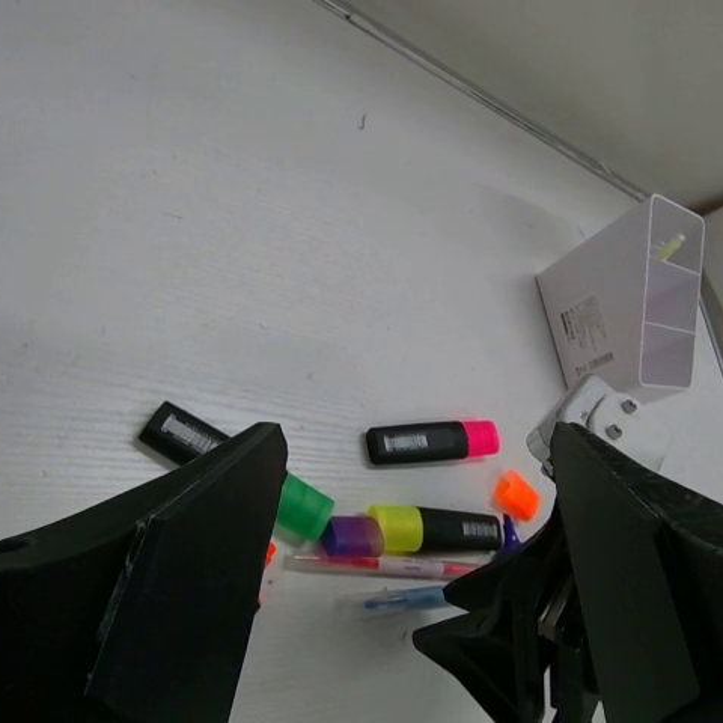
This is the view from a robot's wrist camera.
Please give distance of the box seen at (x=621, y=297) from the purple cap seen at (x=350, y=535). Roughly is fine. ~305 mm
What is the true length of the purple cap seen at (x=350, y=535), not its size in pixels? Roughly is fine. ~33 mm
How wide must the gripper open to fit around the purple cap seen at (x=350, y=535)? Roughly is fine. ~20 mm
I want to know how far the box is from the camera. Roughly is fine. ~493 mm
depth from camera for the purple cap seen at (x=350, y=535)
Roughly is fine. ~320 mm
